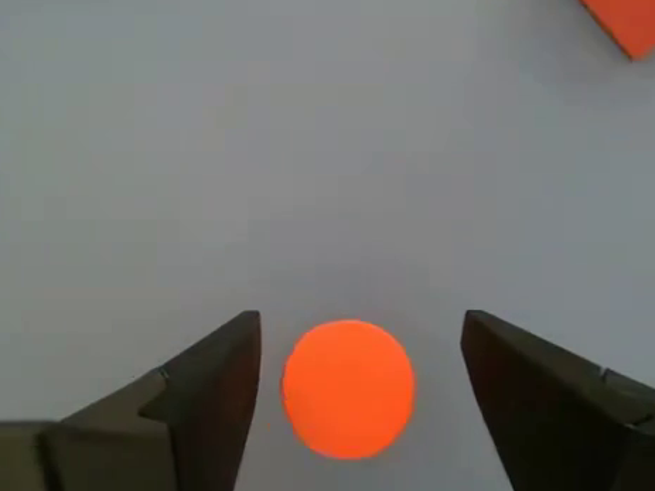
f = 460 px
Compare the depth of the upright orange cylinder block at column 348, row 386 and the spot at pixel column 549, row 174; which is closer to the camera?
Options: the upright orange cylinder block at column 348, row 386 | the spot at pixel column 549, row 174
the upright orange cylinder block at column 348, row 386

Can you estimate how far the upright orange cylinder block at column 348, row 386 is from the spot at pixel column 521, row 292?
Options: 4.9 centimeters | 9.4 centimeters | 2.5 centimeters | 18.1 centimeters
9.4 centimeters

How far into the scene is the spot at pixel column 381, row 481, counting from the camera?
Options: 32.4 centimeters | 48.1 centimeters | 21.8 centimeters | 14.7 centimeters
14.7 centimeters

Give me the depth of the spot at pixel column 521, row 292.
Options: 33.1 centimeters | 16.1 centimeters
16.1 centimeters

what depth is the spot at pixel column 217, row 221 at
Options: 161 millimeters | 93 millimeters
161 millimeters

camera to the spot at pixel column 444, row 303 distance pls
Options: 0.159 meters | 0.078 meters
0.159 meters

